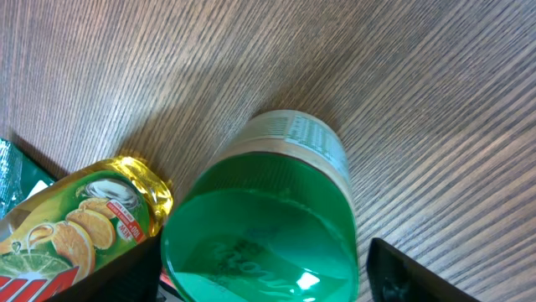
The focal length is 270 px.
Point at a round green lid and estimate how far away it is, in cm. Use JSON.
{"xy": [260, 234], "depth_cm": 7.5}
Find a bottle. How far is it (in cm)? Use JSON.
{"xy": [95, 214], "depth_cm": 14.3}
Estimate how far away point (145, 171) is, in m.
0.18
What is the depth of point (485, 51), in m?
0.12
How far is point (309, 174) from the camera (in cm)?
8.6
